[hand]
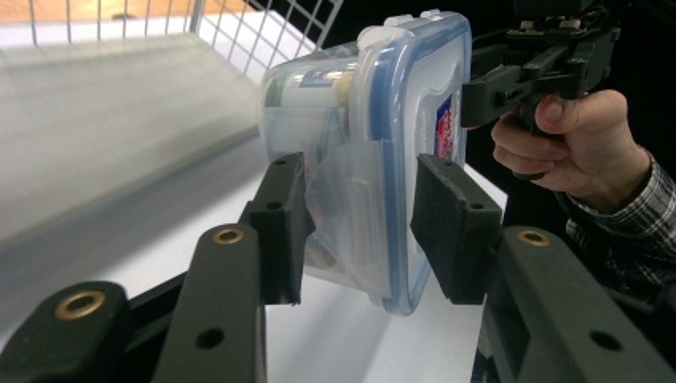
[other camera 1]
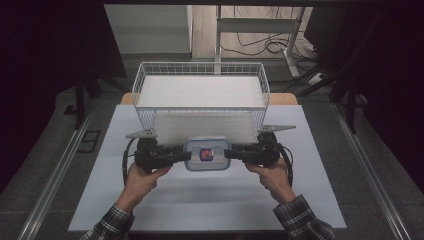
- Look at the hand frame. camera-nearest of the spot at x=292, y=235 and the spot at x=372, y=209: the spot at x=292, y=235
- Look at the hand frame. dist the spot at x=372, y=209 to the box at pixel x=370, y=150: 2.2 cm
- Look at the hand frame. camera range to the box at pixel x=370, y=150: 10.9 cm
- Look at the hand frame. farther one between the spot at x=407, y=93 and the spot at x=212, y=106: the spot at x=212, y=106
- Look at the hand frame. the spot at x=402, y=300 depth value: 14.2 cm
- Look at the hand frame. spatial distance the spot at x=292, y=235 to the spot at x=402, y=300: 7.6 cm
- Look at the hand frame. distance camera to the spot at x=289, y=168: 10.6 cm
